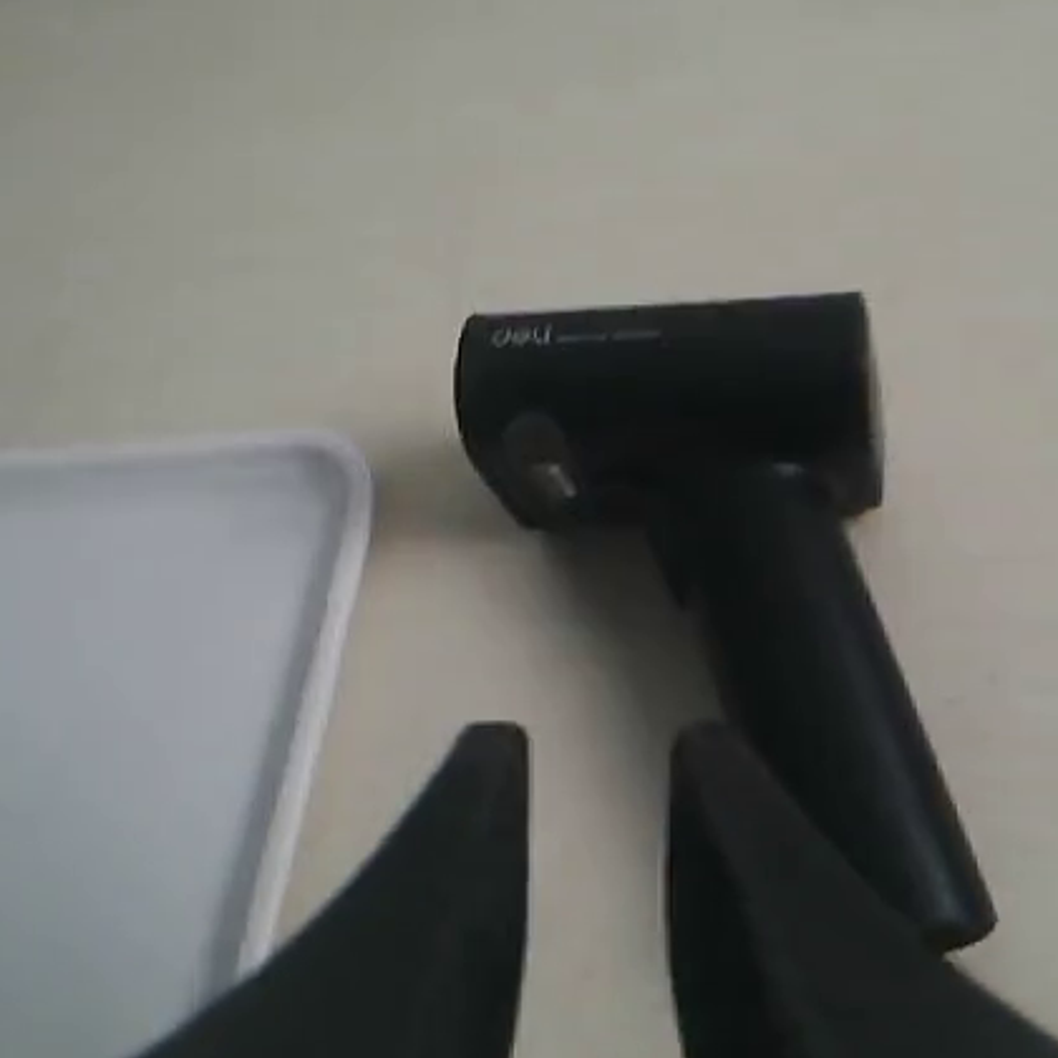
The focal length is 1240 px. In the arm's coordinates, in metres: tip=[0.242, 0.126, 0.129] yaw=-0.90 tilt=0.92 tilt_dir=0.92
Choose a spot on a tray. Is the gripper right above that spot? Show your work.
Tray: pixel (61, 658)
Going straight down, the gripper lands at: (817, 1015)
Error right in the image ≈ -0.214 m
Error up in the image ≈ 0.102 m
Image right, in the arm's axes = (cos(yaw), sin(yaw)) = (cos(-0.90), sin(-0.90)) = (0.622, -0.783)
Image up, in the arm's axes = (-sin(yaw), cos(yaw)) = (0.783, 0.622)
Move = error right · image right + error up · image up = -0.214 · (0.622, -0.783) + 0.102 · (0.783, 0.622) = (-0.053, 0.231) m
Target = tip + move = (0.242, 0.126) + (-0.053, 0.231) = (0.189, 0.357) m
Distance to move = √((-0.053)² + 0.231²) = 0.237 m
Lined up (within 0.02 m)? 0.237 ≥ 0.02, so no
